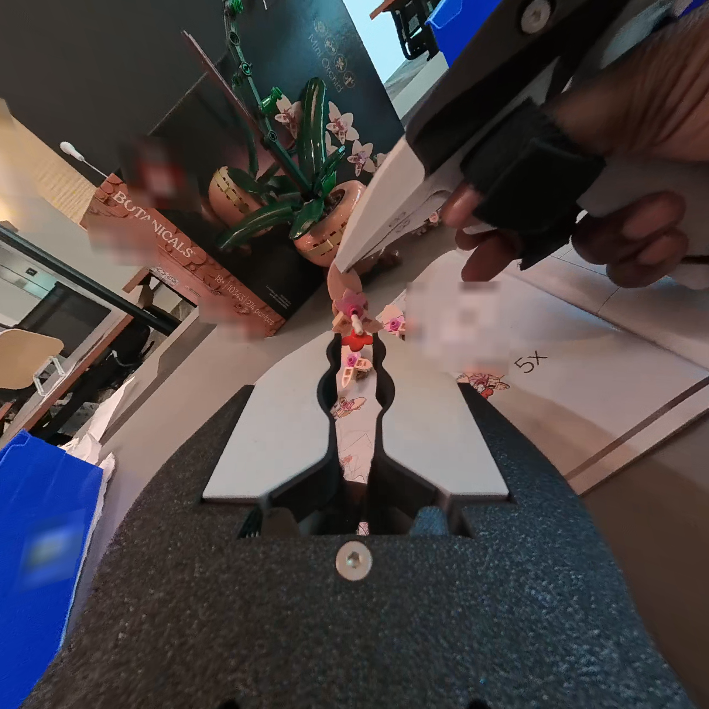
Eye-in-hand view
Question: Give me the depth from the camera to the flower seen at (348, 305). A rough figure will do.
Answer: It's about 14 cm away.

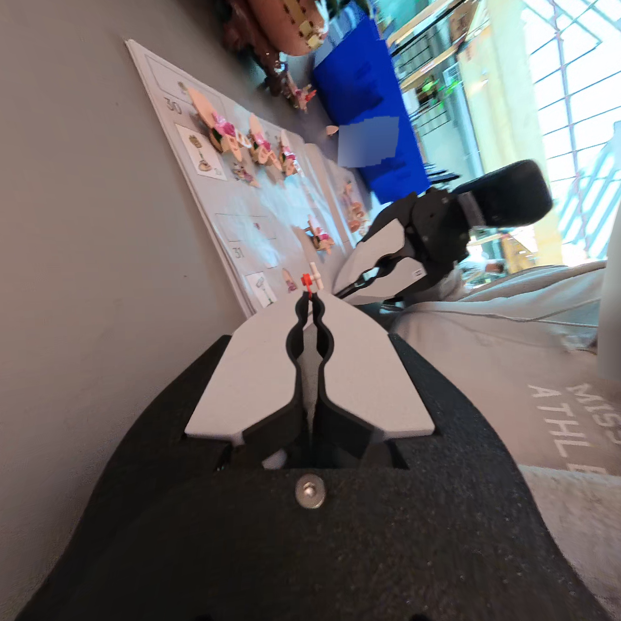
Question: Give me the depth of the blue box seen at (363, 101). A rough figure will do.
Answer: It's about 41 cm away.

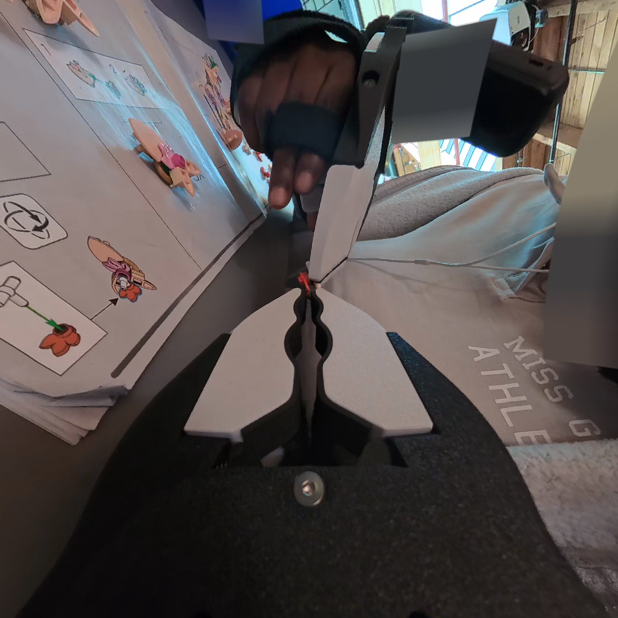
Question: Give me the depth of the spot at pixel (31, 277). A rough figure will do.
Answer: It's about 8 cm away.

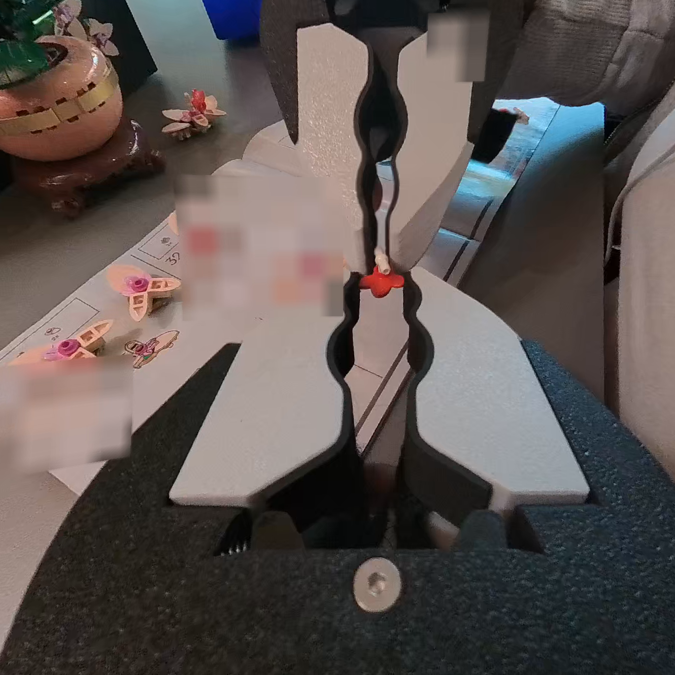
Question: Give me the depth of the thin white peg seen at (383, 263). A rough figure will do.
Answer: It's about 14 cm away.

